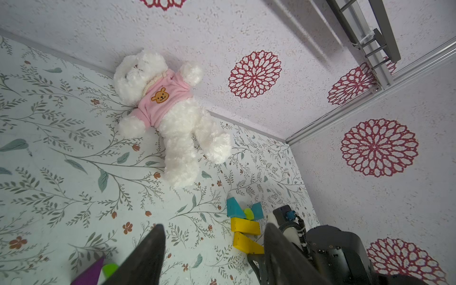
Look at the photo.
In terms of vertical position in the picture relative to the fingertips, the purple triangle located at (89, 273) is further down.
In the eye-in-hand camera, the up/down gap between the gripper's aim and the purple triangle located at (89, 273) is 15.6 centimeters down.
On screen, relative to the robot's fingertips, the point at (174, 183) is higher.
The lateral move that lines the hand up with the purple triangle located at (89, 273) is 16.9 centimeters left.
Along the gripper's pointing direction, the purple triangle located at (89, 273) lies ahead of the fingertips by 5.2 centimeters.
